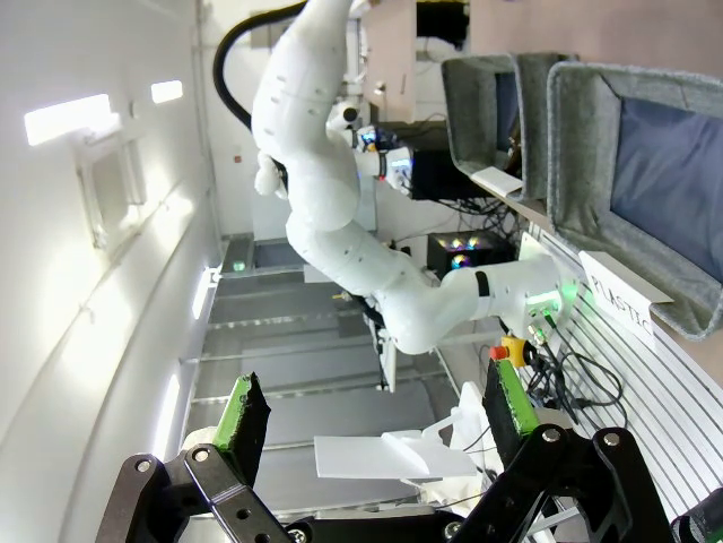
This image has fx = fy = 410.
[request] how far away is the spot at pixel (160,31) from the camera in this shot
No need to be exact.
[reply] 325cm
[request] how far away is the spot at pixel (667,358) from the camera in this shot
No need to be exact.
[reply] 53cm
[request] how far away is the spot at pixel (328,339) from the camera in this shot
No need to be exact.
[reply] 419cm
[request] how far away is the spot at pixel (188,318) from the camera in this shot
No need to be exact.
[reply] 374cm
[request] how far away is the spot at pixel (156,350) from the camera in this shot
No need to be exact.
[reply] 286cm
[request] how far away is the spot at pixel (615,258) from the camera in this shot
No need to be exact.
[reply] 44cm
